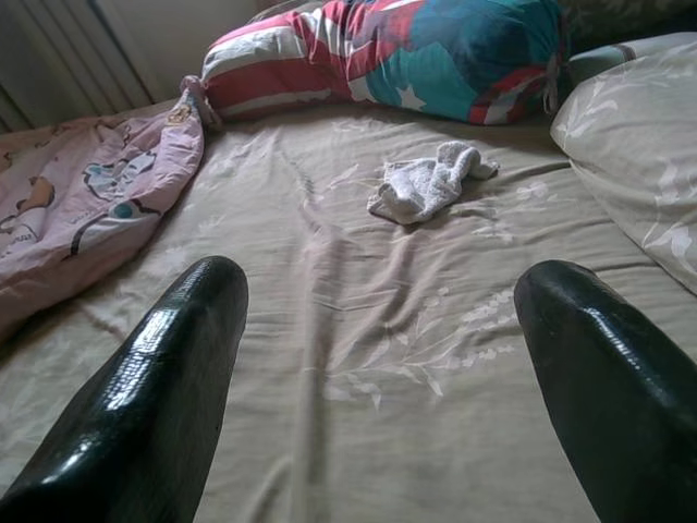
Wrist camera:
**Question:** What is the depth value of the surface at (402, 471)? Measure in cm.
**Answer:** 34.2

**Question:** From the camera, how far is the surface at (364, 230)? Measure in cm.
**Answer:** 61.3

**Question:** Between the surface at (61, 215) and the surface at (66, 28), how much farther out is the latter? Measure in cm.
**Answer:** 44.8

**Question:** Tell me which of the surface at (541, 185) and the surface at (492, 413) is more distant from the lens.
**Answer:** surface at (541, 185)

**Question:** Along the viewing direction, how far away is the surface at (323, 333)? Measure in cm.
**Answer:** 47.4

